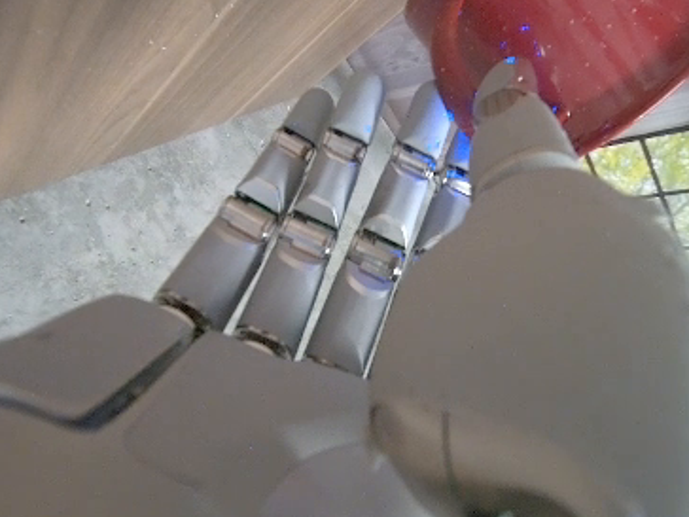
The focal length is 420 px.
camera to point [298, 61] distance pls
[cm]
It's roughly 44.3 centimeters from the lens.
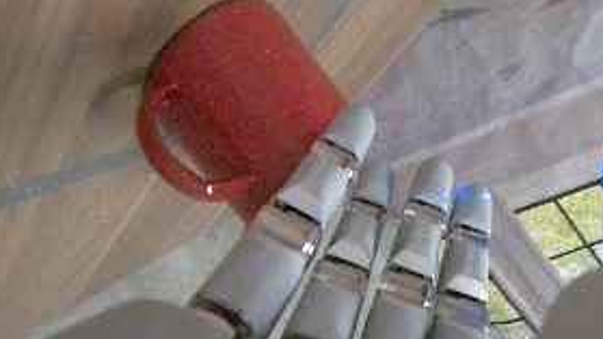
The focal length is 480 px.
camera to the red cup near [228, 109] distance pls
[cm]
It's roughly 23.0 centimeters from the lens.
